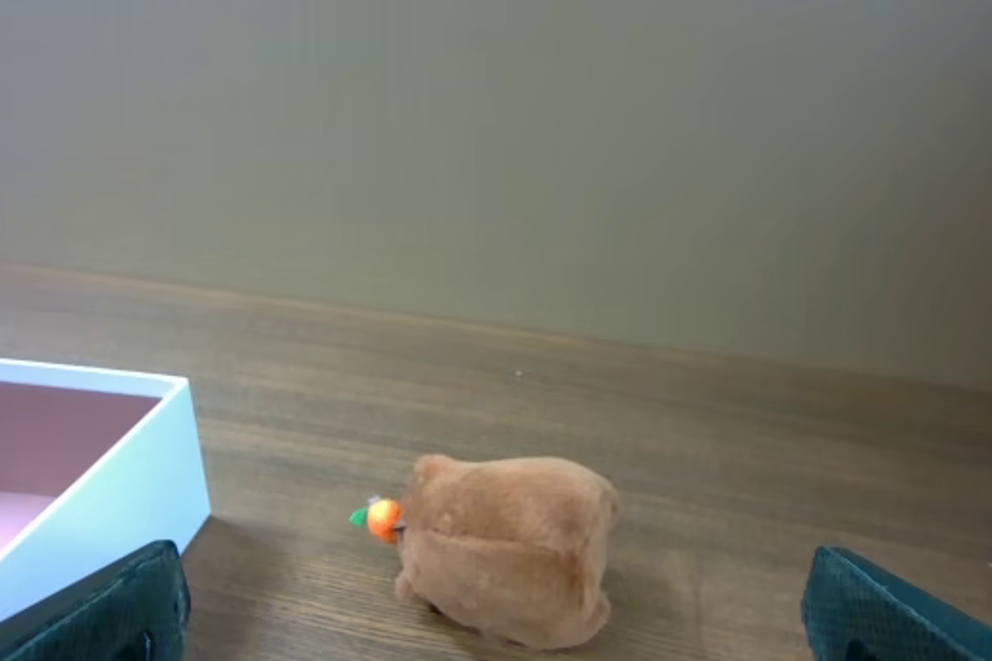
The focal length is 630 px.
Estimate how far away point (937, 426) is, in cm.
53.1
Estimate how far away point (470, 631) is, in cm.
30.6
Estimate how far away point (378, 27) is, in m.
0.541
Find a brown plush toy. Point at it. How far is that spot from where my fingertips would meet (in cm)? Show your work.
Where the fingertips would meet: pixel (499, 574), depth ≈ 9.5 cm
Brown plush toy: pixel (509, 519), depth ≈ 26.2 cm
Ahead = object depth − fingertip depth = 26.2 − 9.5 = 16.7 cm
Right of the fingertips ≈ 0.4 cm
Down from the fingertips ≈ 3.8 cm
Distance = √(ahead² + right² + down²) = √(16.7² + 0.4² + 3.8²) = 17.1 cm
